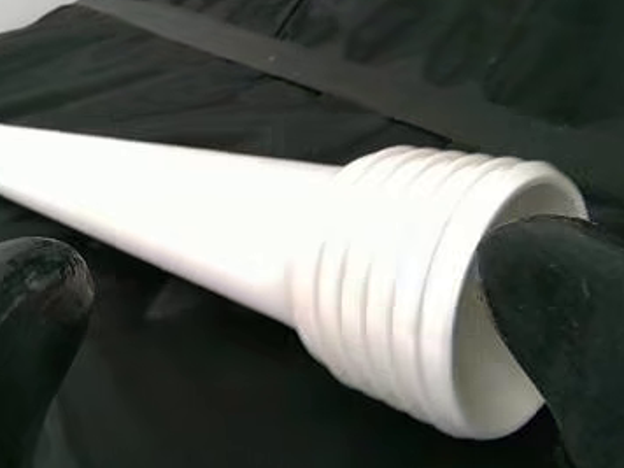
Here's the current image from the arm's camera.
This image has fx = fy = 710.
Input: the depth at pixel (344, 368), in centimetres?
Output: 12.7
Input: the depth at pixel (209, 160), in centimetres?
Output: 17.6
Input: the depth at pixel (211, 211), in centimetres?
Output: 16.4
